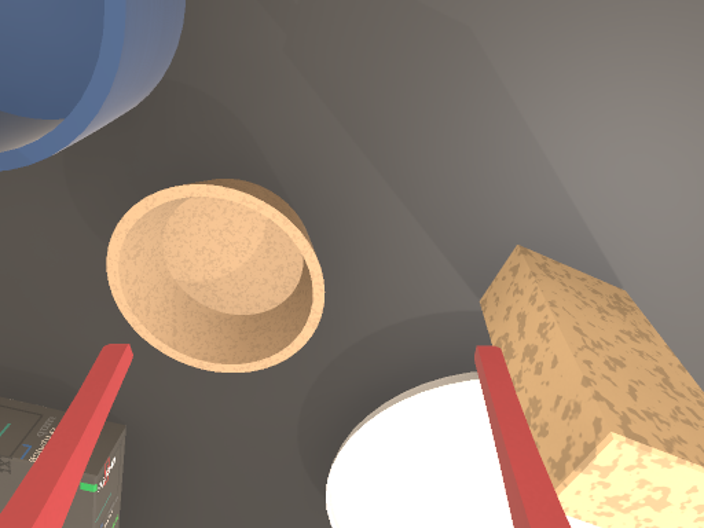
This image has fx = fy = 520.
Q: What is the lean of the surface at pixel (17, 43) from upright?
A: Approximately 90°.
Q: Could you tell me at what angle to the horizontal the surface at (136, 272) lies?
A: Approximately 74°.
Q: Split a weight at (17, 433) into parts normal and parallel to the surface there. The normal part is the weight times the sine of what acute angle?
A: Approximately 0°.
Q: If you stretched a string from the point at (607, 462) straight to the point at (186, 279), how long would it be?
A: Approximately 135 millimeters.
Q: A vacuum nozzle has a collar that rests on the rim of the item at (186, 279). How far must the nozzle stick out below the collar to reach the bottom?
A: Approximately 20 millimeters.
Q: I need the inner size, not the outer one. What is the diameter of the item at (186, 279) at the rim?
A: Approximately 58 millimeters.
